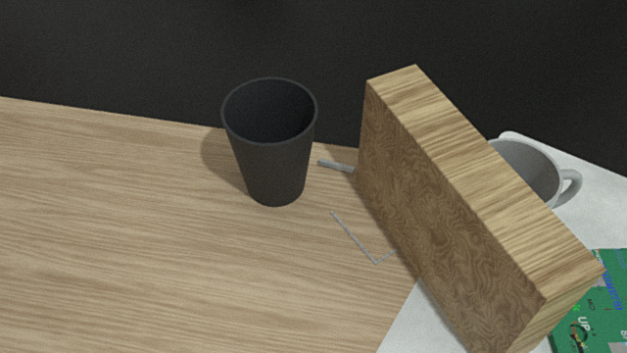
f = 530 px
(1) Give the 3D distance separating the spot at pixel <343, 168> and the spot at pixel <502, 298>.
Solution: 9 inches
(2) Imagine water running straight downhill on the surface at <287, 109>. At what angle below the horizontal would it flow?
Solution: 83 degrees
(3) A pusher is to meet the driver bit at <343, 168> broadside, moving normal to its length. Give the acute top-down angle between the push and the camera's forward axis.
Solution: 18 degrees
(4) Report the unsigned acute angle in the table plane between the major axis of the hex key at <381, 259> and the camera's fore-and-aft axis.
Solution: 35 degrees
